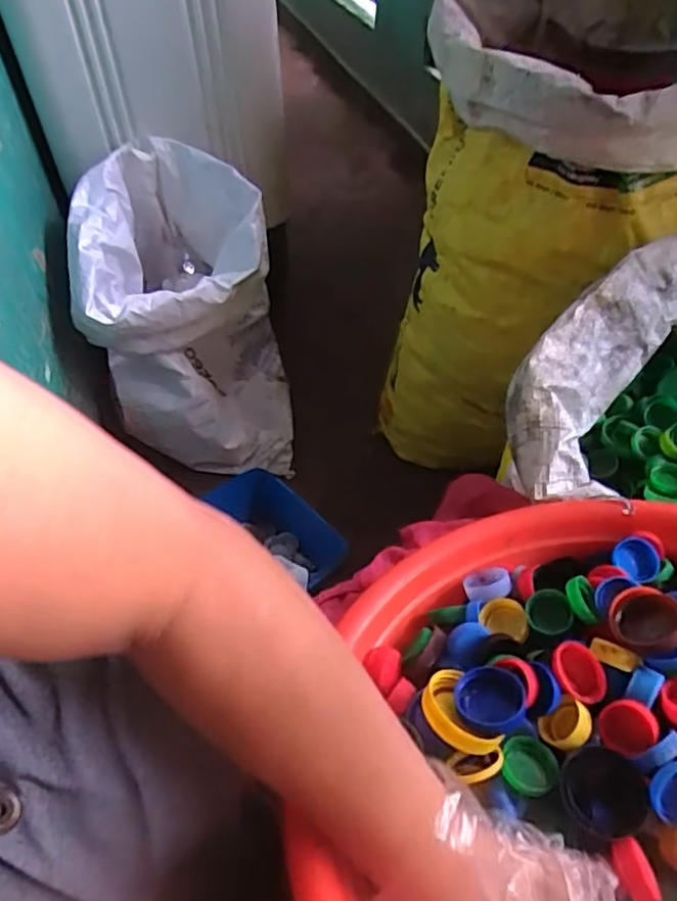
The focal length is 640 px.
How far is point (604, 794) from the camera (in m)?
0.343
